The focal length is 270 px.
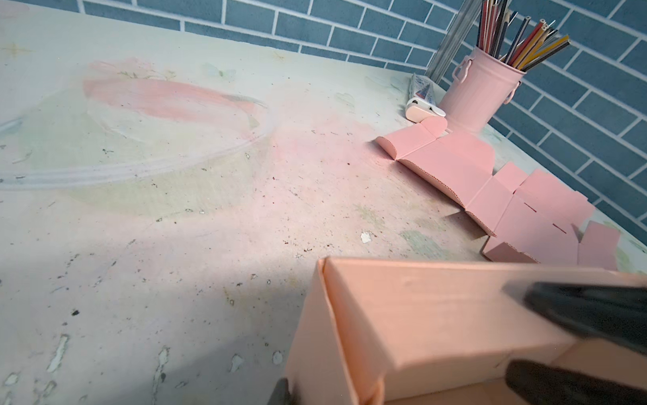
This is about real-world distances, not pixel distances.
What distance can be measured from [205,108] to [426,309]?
0.311m

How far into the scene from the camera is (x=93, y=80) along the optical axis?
0.274 m

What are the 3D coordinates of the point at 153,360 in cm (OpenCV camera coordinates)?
(-8.8, 7.6, 12.8)

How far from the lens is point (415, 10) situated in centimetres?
67.1

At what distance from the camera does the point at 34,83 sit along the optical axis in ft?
0.797

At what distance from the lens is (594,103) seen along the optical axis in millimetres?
578

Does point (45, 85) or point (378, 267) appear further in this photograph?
point (45, 85)

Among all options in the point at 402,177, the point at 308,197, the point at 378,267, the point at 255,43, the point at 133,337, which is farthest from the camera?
the point at 255,43

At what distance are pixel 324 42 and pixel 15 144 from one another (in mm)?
537

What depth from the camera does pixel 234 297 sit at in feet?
0.543

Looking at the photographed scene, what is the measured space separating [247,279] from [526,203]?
441 mm

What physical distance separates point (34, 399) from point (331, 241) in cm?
18.9

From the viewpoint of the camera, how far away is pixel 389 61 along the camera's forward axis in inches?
28.65

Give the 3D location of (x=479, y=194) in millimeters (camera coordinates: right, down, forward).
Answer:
(219, -8, 389)

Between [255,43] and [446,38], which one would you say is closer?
[255,43]

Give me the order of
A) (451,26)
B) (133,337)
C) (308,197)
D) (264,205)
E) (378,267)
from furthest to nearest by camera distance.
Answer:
(451,26)
(308,197)
(264,205)
(133,337)
(378,267)

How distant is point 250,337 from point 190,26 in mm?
491

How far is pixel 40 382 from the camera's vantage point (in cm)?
10.8

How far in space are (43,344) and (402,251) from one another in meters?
0.249

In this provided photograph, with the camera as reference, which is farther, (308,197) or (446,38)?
(446,38)

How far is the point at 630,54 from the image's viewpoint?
0.540 m

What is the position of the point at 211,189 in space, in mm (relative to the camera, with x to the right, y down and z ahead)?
(-95, -9, 224)

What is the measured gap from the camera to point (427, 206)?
0.320m
